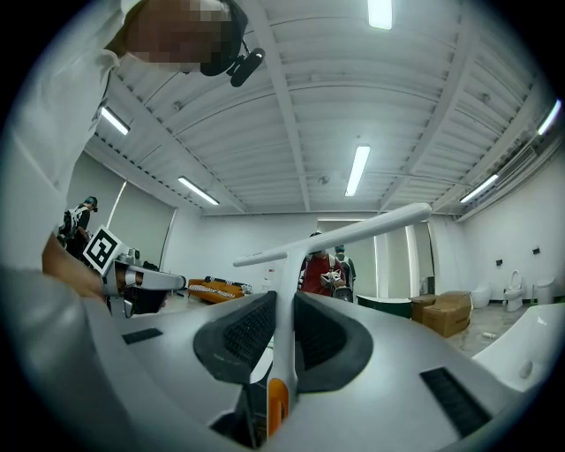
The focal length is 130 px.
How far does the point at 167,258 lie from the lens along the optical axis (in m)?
3.164

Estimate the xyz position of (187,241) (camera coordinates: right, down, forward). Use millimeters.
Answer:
(-3270, 489, 3902)

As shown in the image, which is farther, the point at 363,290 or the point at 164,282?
the point at 363,290

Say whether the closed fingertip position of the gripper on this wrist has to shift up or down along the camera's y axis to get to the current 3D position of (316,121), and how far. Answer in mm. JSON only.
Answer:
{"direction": "up", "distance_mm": 1438}

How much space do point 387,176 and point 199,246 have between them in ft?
18.379

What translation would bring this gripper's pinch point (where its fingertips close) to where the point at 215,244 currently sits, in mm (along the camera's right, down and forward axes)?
(-2223, 533, 3915)

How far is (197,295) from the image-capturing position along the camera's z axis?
280.9 centimetres

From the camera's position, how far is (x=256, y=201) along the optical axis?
3737 millimetres

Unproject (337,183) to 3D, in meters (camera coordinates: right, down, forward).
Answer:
(1.125, -0.928, 2.633)

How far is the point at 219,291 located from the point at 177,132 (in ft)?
11.406

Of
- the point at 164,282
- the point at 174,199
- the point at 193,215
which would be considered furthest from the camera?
the point at 193,215

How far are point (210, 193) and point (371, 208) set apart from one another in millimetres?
4360

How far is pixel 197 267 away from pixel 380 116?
563.9 cm

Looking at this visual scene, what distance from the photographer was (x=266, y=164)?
231.0cm

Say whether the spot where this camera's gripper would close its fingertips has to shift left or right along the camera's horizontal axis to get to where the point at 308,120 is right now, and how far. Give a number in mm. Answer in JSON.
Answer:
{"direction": "right", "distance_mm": 321}

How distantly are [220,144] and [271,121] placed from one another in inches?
37.92

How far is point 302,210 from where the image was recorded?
357.8 cm

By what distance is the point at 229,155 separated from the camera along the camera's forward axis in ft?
6.950

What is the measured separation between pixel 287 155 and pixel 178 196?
147.73 inches

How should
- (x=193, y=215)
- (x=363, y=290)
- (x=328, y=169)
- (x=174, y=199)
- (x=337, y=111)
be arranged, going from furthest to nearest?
(x=193, y=215), (x=174, y=199), (x=363, y=290), (x=328, y=169), (x=337, y=111)

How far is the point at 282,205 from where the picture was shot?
3771mm

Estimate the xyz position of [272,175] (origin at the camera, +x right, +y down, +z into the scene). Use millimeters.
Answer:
(-248, -1052, 2591)

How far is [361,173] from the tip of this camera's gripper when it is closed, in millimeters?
2232

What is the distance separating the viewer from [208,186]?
2.863 metres

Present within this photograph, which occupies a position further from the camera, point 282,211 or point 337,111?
point 282,211

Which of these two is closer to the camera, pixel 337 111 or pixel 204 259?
pixel 337 111

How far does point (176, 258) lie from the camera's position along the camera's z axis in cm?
345.4
